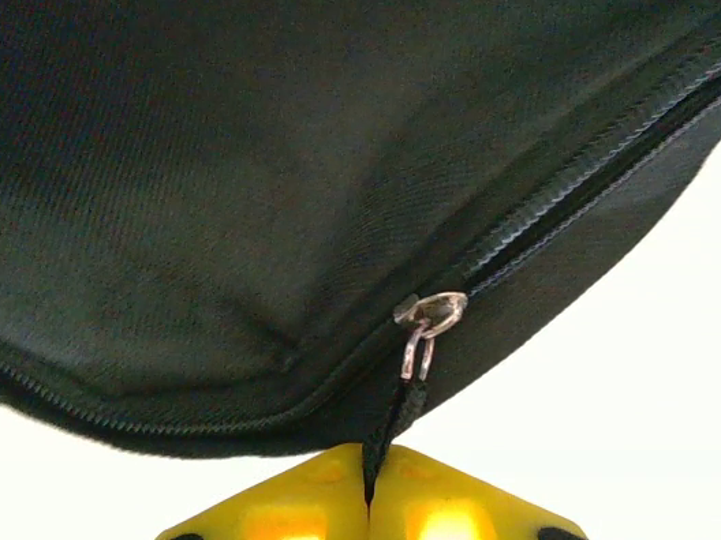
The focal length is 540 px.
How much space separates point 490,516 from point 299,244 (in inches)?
4.57

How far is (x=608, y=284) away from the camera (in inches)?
8.03

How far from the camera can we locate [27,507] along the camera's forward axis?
19.6 cm

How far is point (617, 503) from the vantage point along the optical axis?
0.238 m

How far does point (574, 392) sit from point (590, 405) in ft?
0.036

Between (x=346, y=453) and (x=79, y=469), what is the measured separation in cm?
15.3

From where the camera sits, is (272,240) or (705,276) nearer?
(272,240)

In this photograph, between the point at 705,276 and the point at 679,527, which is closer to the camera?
the point at 705,276

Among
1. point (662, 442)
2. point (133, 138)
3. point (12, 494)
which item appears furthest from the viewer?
point (662, 442)

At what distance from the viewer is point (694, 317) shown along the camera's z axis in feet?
0.704

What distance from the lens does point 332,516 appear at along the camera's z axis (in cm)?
7.0

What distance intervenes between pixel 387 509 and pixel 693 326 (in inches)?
7.78

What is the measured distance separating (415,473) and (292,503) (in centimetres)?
1.9

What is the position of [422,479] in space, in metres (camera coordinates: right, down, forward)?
(0.009, 0.030, 0.077)

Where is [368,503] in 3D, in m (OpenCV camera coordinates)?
(0.001, 0.032, 0.072)

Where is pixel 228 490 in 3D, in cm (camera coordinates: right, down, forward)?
(-5.1, 8.5, 20.6)

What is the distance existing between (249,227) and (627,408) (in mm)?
172

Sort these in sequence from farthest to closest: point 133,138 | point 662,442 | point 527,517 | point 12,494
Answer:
point 662,442, point 12,494, point 133,138, point 527,517

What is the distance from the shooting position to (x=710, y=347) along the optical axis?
0.220m

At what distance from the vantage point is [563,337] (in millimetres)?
208

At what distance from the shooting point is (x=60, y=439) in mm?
189

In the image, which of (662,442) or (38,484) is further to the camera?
(662,442)

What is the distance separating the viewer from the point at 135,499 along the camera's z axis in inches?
7.93
